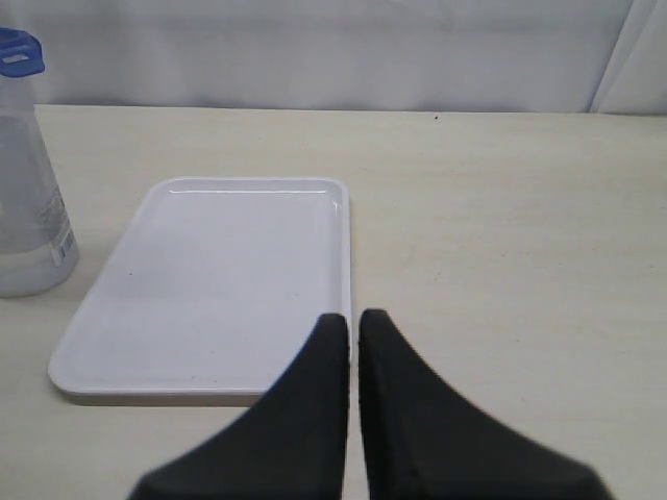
**At what distance from the camera does the tray at pixel (208, 280) appear in cm? Leave out the unit.**
41.8

**From where the camera stands, is point (204, 257) or the lid at pixel (19, 52) closer?**
lid at pixel (19, 52)

**Determine whether point (121, 161) or point (518, 281) is closer to the camera.**
point (518, 281)

**the camera and the container at pixel (25, 208) less than 70 centimetres apart?**
Yep.

**Point (350, 132) is how far from the camera in cm? Leave out the unit.**
66.9

**Which is farther from the spot the photo was taken from, point (416, 394) or point (659, 34)?**
point (659, 34)

**what depth is point (118, 326) at
(in cm) Leave out the unit.**
37.6

